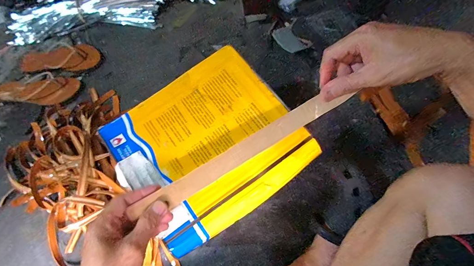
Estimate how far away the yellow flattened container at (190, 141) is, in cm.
38.7
